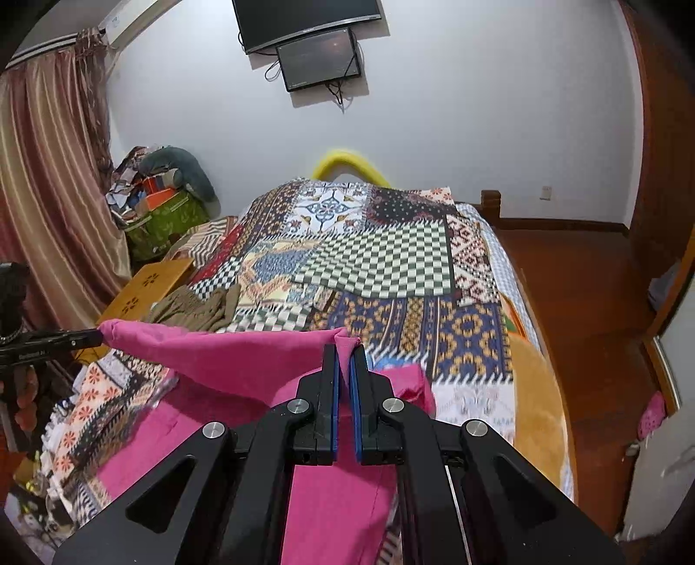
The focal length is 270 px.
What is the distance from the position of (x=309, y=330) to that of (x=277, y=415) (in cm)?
30.8

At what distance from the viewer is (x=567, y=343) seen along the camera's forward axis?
80.6cm

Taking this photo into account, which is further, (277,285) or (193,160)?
(193,160)

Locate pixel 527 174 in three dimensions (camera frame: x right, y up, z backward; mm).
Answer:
(1088, 658, -1170)

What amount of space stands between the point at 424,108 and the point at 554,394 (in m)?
1.361

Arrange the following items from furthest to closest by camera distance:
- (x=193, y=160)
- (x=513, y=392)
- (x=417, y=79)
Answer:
(x=193, y=160) → (x=417, y=79) → (x=513, y=392)

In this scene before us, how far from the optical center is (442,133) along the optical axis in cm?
115.9

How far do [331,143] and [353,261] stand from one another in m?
1.092

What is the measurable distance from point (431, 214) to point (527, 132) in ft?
3.856

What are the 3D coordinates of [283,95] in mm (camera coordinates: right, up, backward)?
(-304, 1045, -1155)

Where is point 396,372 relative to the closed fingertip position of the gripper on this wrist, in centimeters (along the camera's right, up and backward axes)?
(6.3, -5.8, -16.0)

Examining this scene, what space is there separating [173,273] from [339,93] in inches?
45.42

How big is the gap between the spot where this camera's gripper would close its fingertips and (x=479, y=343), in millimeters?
236

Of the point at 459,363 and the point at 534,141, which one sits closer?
the point at 459,363

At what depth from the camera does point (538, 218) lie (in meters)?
1.318

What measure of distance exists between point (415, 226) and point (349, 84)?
106.8 cm

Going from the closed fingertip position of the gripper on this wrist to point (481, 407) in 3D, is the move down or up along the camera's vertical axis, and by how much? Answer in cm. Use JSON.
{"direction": "down", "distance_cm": 8.9}

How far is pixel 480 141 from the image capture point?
3.719 ft

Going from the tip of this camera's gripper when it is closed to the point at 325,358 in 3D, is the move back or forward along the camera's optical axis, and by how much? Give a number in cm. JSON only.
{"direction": "back", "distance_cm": 2.0}

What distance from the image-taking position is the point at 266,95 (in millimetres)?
1161

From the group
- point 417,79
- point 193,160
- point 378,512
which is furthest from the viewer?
point 193,160

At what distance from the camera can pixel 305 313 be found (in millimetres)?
397

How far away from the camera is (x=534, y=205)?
1.279m

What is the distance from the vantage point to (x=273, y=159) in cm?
142.0

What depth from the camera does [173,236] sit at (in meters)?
1.199

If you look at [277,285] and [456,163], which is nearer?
[277,285]

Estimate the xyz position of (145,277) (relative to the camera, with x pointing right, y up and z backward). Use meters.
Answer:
(-0.745, 0.043, -0.833)
